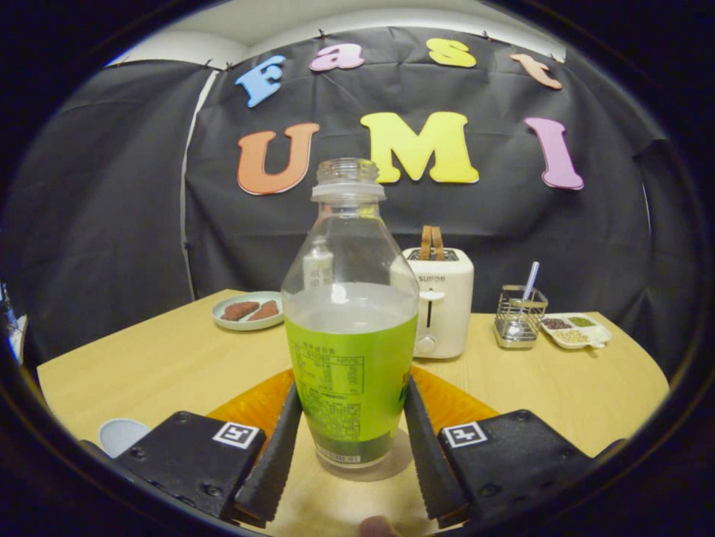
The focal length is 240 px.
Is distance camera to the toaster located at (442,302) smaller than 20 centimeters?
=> No.
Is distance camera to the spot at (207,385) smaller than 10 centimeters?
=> No.
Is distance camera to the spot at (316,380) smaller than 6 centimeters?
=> No.
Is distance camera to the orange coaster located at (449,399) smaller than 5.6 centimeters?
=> No.
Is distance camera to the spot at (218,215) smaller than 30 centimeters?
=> No.
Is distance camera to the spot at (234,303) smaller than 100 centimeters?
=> Yes.
